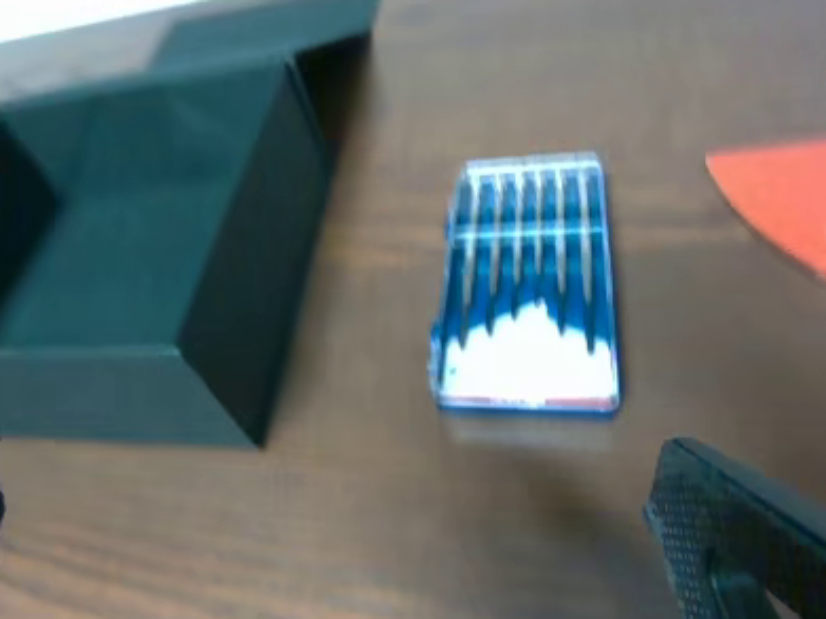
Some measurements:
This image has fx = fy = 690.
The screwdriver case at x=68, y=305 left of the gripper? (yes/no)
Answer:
Yes
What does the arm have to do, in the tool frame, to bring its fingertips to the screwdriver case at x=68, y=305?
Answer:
Left 14.2 cm; down 11.8 cm; forward 26.2 cm
